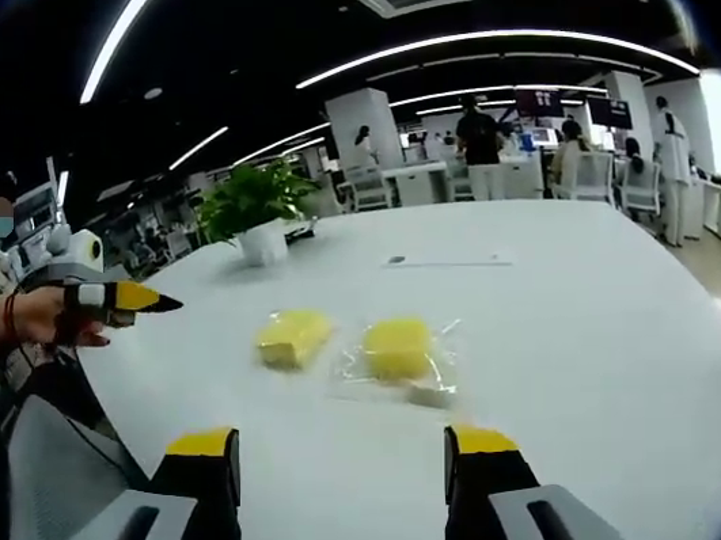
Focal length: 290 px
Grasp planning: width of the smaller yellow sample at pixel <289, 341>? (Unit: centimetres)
10.7 cm

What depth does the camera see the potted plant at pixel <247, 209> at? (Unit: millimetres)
770 mm

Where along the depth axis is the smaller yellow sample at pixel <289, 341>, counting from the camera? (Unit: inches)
14.6 in

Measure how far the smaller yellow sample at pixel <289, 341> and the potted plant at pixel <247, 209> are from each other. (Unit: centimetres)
55.3 cm

